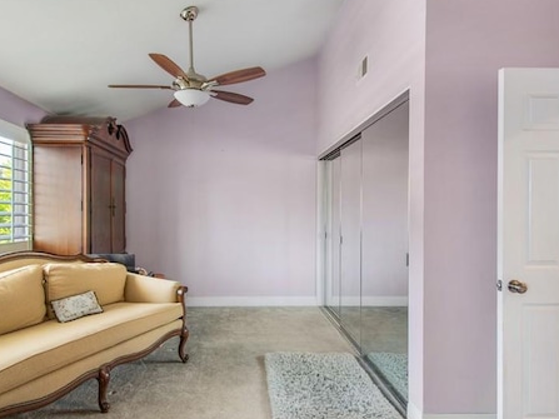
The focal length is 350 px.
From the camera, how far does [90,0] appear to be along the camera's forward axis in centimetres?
219

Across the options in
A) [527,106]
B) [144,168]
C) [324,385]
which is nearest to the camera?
[527,106]

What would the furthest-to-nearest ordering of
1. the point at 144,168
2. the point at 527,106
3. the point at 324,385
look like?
the point at 144,168, the point at 324,385, the point at 527,106

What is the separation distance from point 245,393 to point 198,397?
329 mm

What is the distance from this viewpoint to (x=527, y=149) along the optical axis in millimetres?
1960

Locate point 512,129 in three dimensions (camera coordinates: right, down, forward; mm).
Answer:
(1191, -414, 1942)

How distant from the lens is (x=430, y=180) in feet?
6.80

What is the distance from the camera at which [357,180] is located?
3.40 meters

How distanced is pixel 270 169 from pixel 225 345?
7.96ft

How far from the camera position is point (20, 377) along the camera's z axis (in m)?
1.75

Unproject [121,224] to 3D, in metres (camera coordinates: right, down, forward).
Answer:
(-2.02, 0.19, 4.31)

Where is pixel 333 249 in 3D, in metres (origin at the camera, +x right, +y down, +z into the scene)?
(0.65, 0.50, 4.49)

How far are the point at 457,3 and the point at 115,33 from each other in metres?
2.34

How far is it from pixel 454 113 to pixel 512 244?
0.77 meters

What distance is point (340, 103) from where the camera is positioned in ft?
12.0

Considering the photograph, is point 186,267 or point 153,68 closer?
point 153,68

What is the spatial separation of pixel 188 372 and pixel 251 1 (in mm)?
3052

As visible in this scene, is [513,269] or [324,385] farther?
[324,385]

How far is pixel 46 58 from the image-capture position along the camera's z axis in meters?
2.64

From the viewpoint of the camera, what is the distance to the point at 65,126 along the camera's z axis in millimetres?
3216

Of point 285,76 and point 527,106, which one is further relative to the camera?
point 285,76

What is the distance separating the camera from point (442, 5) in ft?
6.72

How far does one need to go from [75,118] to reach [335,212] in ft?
10.1
